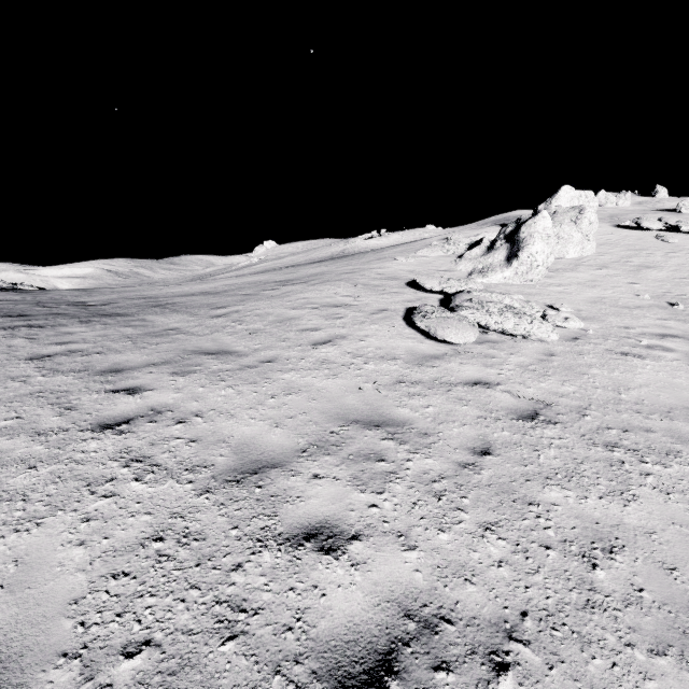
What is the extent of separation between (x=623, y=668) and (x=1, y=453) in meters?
6.12

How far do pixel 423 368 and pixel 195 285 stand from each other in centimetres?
1552

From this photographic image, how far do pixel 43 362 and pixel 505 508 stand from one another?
841 centimetres

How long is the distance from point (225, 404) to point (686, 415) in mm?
7090

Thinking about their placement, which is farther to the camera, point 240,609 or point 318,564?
point 318,564

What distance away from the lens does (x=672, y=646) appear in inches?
92.2

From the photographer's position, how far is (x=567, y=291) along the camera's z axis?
39.6 ft

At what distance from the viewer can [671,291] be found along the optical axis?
38.6 ft

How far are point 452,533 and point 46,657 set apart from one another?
10.0ft

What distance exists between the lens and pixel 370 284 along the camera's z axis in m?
12.5

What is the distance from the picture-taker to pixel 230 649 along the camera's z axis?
2.27 meters

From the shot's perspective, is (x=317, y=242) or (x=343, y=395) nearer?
(x=343, y=395)

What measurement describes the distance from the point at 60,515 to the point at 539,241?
1410 cm

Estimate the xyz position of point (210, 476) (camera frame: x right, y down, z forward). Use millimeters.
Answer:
(-1454, 1431, 3738)

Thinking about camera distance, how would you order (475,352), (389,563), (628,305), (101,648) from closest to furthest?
1. (101,648)
2. (389,563)
3. (475,352)
4. (628,305)

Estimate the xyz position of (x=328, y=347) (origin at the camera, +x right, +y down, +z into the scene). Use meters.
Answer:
(-0.33, 0.06, 7.30)

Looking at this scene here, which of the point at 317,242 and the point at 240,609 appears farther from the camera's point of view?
the point at 317,242

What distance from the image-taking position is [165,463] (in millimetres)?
3908

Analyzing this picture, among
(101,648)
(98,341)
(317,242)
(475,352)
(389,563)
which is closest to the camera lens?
(101,648)

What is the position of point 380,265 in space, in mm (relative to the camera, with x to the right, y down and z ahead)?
(1580, -3467, 15094)

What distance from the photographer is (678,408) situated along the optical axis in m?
5.54

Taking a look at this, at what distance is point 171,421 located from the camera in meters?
4.68

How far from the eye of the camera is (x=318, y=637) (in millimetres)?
2346
